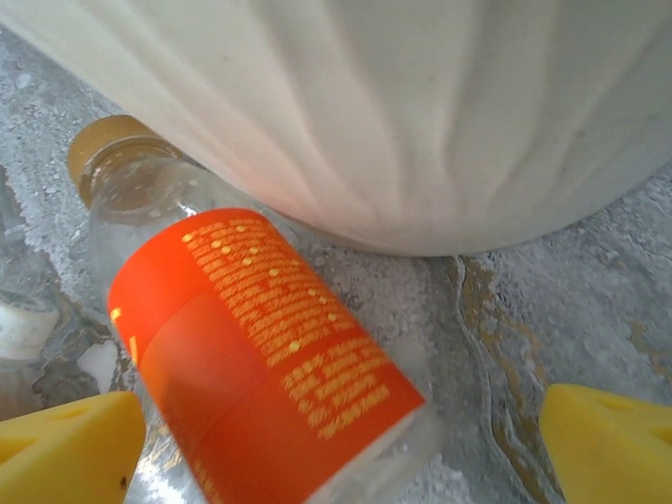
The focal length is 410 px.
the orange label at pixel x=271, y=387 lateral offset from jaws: left: 0.6 inches
